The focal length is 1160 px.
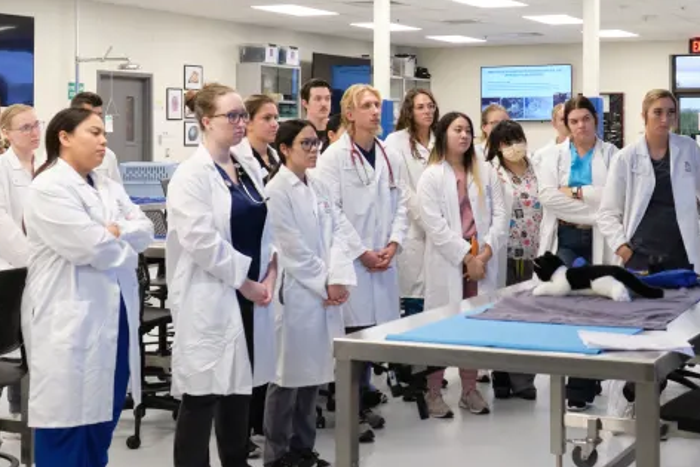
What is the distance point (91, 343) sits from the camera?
384cm

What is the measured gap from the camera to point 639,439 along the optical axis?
267 centimetres

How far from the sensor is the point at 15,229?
4.83 meters

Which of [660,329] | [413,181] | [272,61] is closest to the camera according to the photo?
[660,329]

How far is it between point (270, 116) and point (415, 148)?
1703mm

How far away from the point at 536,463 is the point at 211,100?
79.2 inches

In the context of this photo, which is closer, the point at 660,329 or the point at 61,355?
the point at 660,329

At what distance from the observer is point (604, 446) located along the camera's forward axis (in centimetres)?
516

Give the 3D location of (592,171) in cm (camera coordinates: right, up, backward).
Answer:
(130, 33, -612)

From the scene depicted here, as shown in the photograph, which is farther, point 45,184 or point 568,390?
point 568,390

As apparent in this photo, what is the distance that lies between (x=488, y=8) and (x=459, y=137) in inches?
305

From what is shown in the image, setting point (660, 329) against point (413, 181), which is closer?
point (660, 329)

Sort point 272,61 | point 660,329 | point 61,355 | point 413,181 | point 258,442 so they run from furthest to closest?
point 272,61
point 413,181
point 258,442
point 61,355
point 660,329

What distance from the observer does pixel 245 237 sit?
444 cm

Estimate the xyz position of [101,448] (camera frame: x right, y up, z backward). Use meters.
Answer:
(-0.83, -0.71, -4.02)

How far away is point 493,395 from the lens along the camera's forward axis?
619 centimetres

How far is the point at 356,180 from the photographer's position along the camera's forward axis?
17.8ft

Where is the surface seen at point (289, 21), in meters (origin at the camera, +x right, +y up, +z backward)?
(-0.77, 2.73, -14.80)

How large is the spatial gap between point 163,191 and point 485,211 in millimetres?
3264

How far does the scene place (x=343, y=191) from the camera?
17.7ft

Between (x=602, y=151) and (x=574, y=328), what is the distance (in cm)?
348

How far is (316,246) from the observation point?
4.68 m

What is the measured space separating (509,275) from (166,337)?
1.99 m
